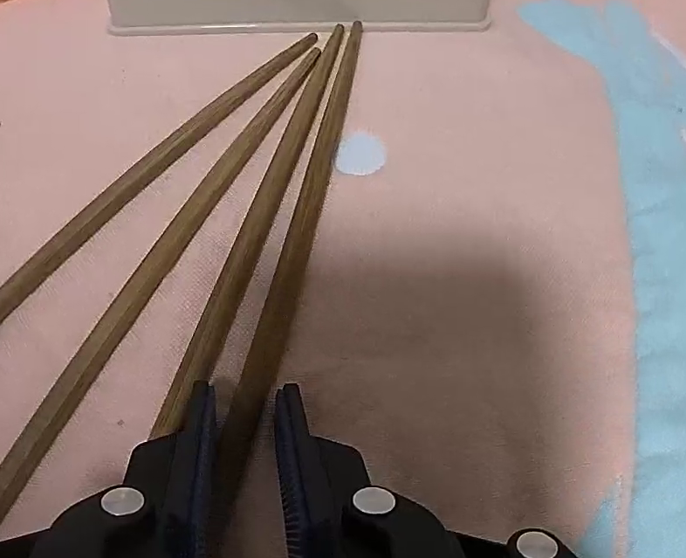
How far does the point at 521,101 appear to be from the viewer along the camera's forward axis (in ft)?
0.69

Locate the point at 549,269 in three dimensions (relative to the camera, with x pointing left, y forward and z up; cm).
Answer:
(-6.5, 16.0, 0.3)

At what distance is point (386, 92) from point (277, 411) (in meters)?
0.14

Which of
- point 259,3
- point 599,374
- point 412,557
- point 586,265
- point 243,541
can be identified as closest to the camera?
point 412,557

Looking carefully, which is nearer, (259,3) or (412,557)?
(412,557)

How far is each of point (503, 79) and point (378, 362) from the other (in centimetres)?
14.8

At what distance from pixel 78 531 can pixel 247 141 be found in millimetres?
143

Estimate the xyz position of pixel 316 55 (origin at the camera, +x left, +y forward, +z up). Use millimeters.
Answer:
(9, 214, 94)

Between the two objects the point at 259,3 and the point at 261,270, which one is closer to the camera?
the point at 261,270

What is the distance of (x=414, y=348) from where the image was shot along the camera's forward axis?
141 millimetres

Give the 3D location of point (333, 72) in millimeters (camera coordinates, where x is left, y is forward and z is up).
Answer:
(2, 209, 84)

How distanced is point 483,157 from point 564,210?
0.114ft

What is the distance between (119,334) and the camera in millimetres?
134

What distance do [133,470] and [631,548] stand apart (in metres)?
0.12

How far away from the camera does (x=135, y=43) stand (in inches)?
8.60

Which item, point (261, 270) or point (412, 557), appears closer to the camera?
point (412, 557)

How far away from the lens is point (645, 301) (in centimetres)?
15.6

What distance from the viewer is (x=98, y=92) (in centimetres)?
19.5

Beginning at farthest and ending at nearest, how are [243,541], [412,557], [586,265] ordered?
[586,265], [243,541], [412,557]

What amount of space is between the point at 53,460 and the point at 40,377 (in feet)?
0.08

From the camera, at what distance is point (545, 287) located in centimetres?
15.6

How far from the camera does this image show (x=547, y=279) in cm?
15.8

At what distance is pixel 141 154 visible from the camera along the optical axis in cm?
17.5
